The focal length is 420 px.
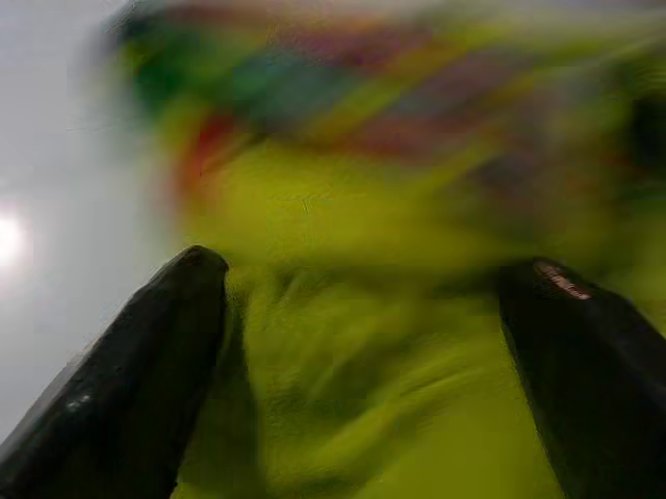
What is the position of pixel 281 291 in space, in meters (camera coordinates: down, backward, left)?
(0.010, -0.093, 0.011)

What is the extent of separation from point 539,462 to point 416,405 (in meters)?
0.024

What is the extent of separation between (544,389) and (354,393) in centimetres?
3.7

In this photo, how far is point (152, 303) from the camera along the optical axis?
71 millimetres

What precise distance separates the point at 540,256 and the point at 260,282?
63mm

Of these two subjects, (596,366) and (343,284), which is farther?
(343,284)

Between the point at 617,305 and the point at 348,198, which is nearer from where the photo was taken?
the point at 617,305

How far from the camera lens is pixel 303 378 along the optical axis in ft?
0.284

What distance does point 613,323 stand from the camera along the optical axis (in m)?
0.066

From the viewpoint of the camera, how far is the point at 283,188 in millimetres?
101

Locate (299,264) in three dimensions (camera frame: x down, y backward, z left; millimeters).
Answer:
(4, -92, 7)

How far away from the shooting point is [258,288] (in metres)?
0.094

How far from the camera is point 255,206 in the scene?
10.1cm

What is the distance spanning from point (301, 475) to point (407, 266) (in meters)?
0.047

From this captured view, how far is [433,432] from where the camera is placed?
0.086 meters

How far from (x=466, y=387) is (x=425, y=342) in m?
0.012

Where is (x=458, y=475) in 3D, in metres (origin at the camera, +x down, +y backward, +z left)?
(0.044, -0.081, -0.024)

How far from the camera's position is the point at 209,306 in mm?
86

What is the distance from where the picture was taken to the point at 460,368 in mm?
90
